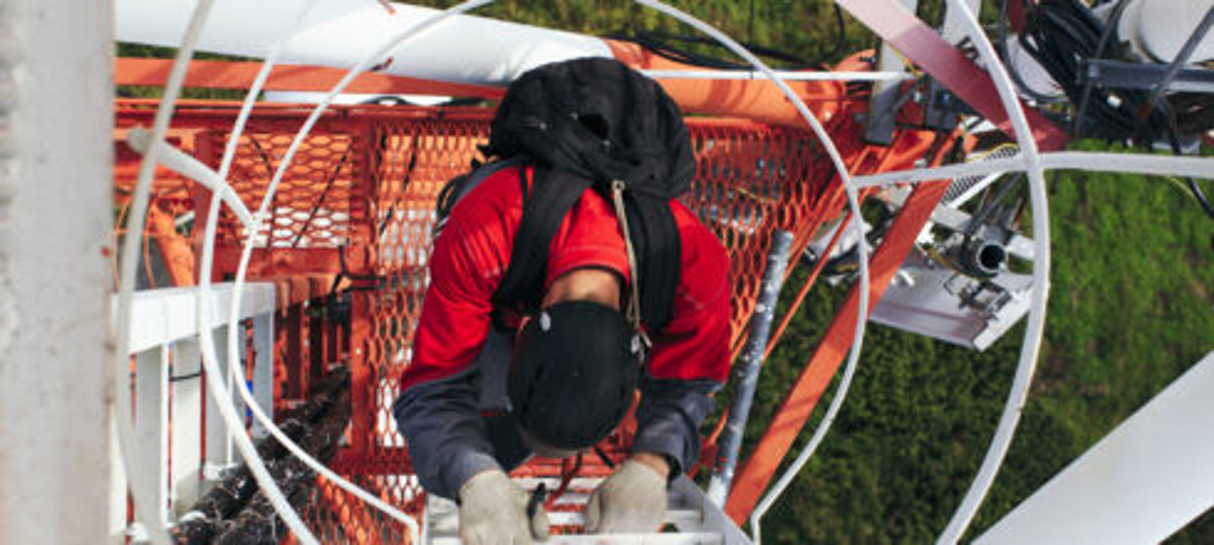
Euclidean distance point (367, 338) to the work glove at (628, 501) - 0.83 m
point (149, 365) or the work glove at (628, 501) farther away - the work glove at (628, 501)
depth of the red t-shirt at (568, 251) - 1.56 m
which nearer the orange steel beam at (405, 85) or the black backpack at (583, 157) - the black backpack
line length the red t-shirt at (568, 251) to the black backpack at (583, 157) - 0.16 m
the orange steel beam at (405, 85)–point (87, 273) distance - 1.24 m
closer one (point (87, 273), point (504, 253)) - point (87, 273)
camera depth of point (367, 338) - 2.17 m
